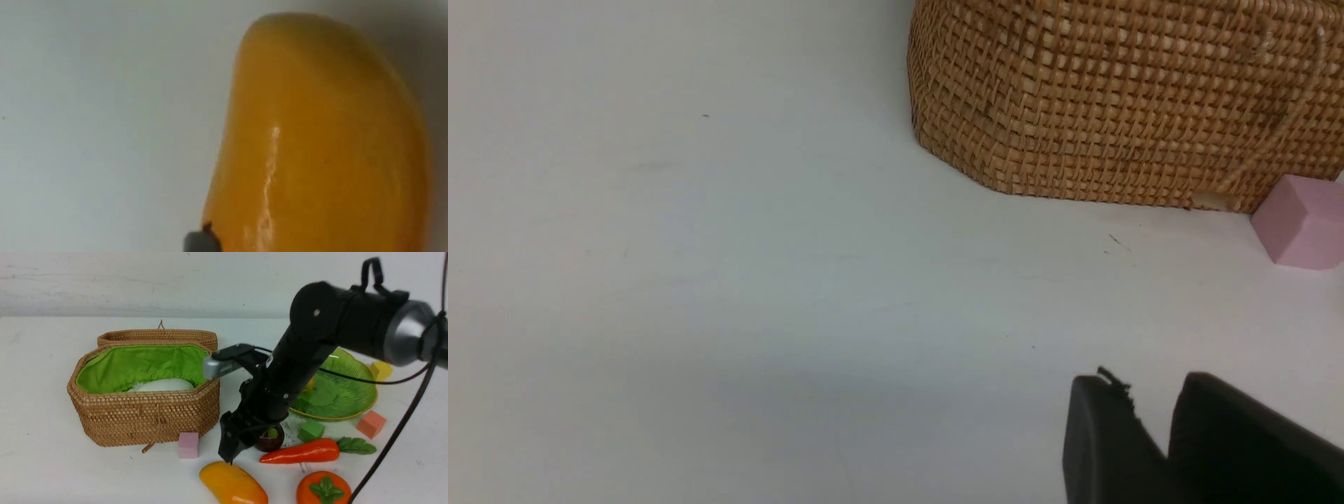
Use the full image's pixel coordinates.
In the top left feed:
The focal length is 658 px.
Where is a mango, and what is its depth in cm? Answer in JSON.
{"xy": [320, 189], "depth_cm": 16.9}
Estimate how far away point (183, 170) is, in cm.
25.8
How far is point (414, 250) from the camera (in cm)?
17.4
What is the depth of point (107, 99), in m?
0.267
